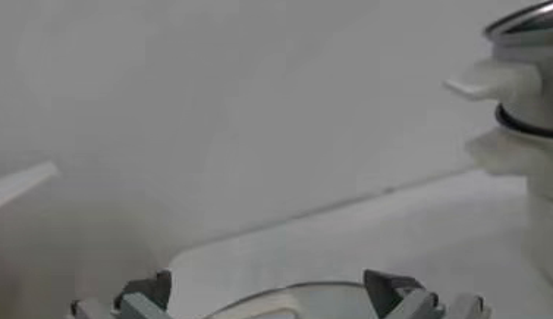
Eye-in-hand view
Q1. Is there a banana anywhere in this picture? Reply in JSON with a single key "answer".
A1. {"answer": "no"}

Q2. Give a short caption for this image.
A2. A gripper's two dark-tipped fingers reach toward a round, clear-looking object, with stacked white cookware to the right.

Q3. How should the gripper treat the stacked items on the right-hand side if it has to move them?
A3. It should lift them one at a time from the top, slowly, so the stack doesn't topple.

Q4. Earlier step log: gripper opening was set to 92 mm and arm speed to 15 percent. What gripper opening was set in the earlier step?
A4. The gripper opening was set to 92 mm.

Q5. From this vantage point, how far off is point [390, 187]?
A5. Roughly 0.735 meters from the viewpoint.

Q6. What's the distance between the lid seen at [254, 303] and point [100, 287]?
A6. I'd say 0.388 meters.

